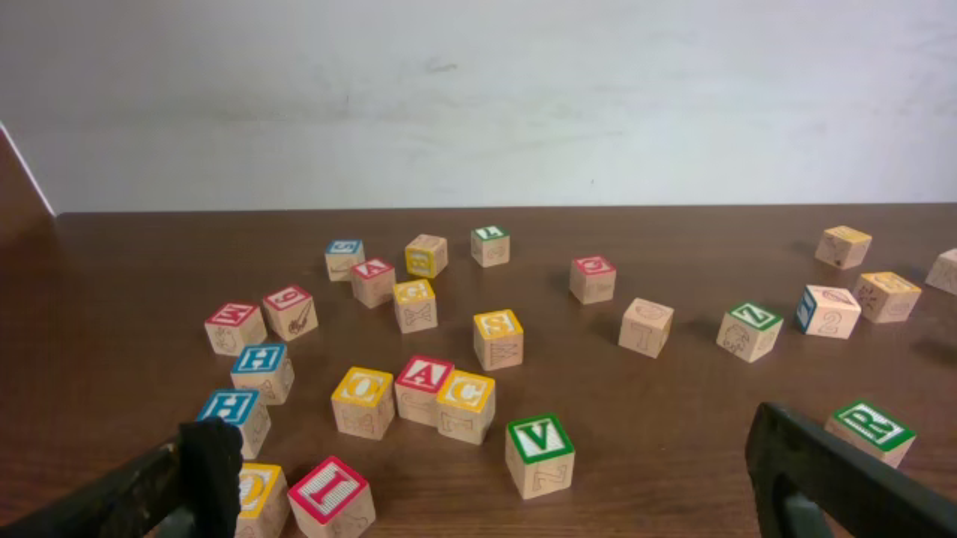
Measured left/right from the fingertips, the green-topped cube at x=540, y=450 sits 3.4 centimetres to the right.
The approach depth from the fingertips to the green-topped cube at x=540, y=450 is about 12.2 centimetres.
